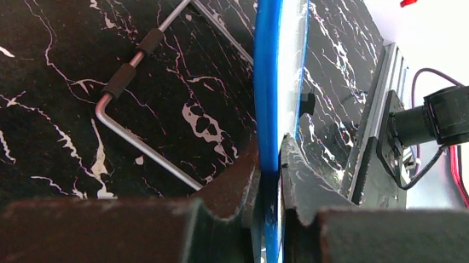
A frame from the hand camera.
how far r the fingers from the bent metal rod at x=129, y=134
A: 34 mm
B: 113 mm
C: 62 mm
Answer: B
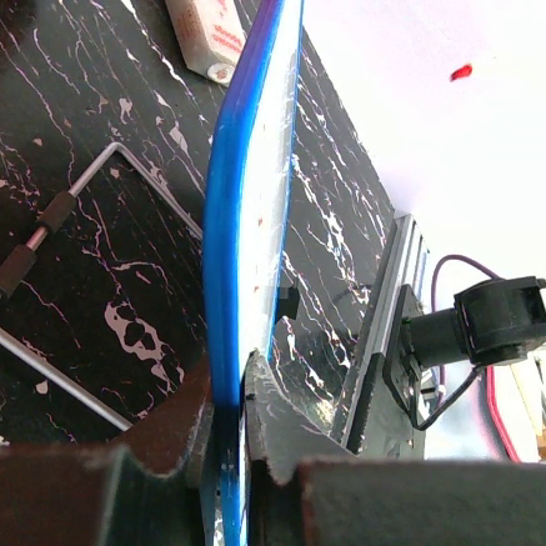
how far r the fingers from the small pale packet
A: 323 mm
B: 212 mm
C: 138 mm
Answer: A
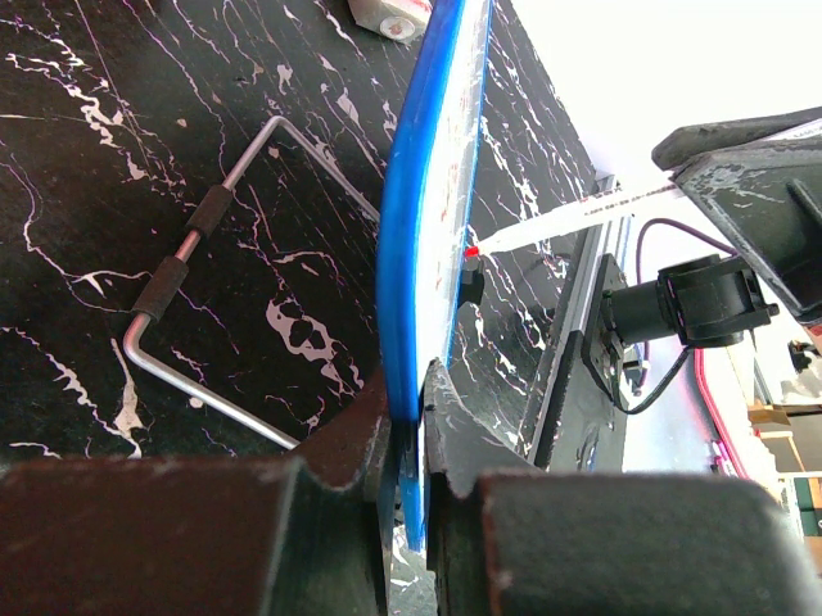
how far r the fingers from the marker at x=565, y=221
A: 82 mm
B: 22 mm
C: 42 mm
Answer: A
